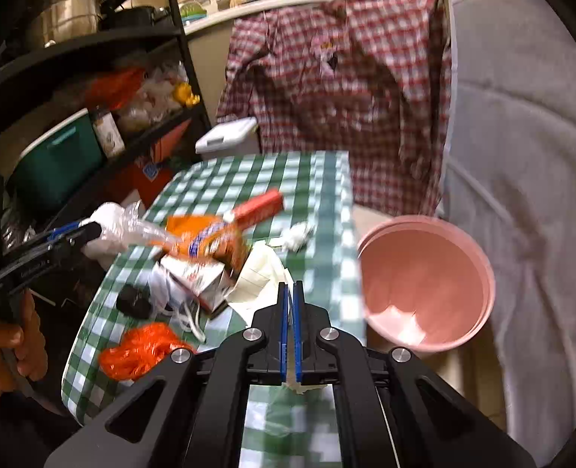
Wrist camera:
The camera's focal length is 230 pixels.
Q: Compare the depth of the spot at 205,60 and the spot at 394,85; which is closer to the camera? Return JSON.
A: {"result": "spot at 394,85"}
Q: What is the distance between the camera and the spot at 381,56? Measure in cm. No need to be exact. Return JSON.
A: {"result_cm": 41}
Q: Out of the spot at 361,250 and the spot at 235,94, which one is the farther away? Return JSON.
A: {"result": "spot at 235,94"}
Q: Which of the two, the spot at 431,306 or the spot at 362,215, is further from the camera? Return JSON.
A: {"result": "spot at 362,215"}
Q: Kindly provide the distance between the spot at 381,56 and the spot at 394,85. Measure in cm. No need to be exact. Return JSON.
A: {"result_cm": 8}
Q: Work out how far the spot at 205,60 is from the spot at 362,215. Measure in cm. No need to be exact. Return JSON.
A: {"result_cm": 89}
